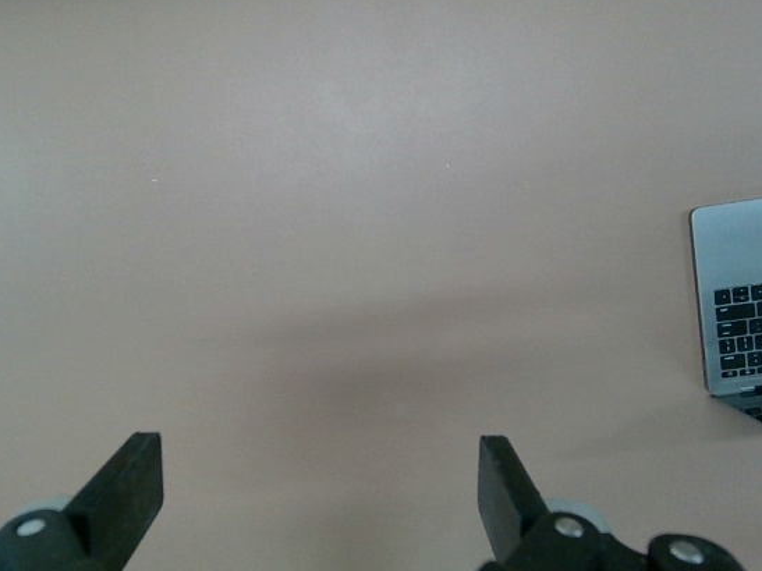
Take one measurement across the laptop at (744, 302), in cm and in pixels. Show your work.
Real size ~ 23.4 cm
Endpoints: (744, 201), (744, 412)
Size in the image = 412 - 201 = 211 px
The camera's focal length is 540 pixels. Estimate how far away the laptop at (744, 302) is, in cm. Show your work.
Distance = focal length * real size / size in the image = 540 * 23.4 / 211 = 59.9 cm
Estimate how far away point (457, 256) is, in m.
0.598
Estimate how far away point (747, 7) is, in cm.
55.5
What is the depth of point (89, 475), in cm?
64.8
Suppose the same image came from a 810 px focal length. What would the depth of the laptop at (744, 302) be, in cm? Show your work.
Distance = focal length * real size / size in the image = 810 * 23.4 / 211 = 89.8 cm
